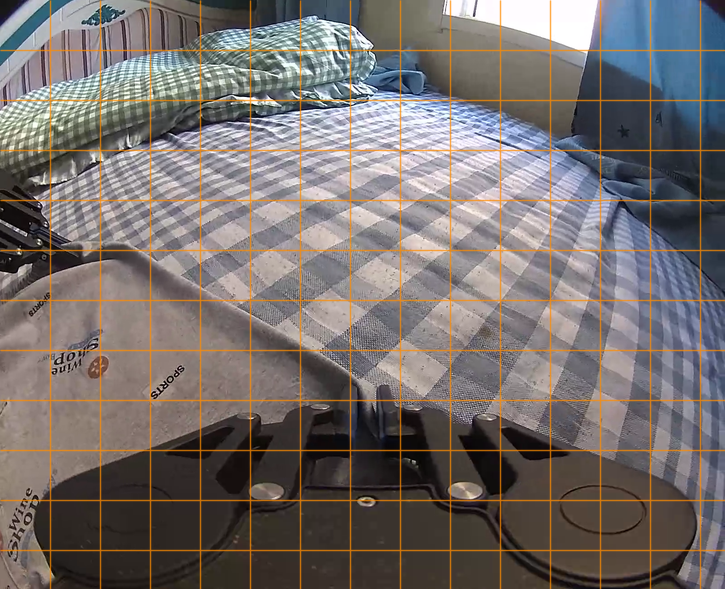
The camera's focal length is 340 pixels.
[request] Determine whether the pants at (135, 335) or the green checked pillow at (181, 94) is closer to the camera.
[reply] the pants
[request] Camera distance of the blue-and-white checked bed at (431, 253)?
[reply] roughly 268 mm
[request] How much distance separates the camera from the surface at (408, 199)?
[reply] roughly 330 mm
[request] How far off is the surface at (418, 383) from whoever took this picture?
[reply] roughly 184 mm
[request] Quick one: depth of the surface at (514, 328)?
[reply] roughly 220 mm
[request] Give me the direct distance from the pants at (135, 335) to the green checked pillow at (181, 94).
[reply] roughly 501 mm
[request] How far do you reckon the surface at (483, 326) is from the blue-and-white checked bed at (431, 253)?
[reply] roughly 80 mm
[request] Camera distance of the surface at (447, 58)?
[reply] roughly 824 mm
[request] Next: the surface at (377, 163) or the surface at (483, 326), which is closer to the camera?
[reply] the surface at (483, 326)
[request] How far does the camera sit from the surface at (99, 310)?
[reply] roughly 174 mm
